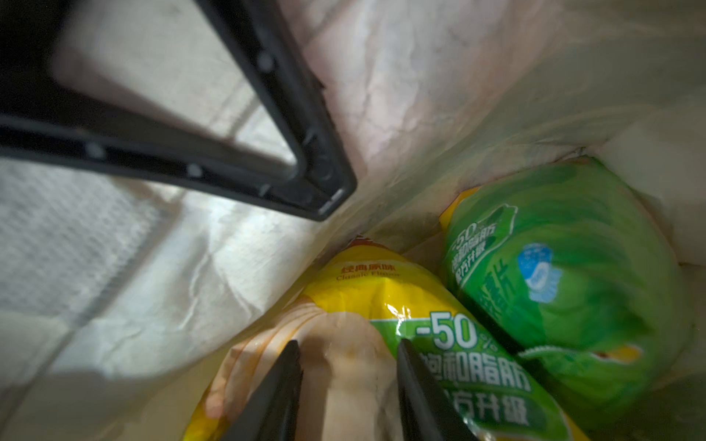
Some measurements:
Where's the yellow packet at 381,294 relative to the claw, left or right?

right

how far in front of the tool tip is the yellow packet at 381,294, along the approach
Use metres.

0.011 meters

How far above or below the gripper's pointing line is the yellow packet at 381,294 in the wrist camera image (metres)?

0.018 meters up

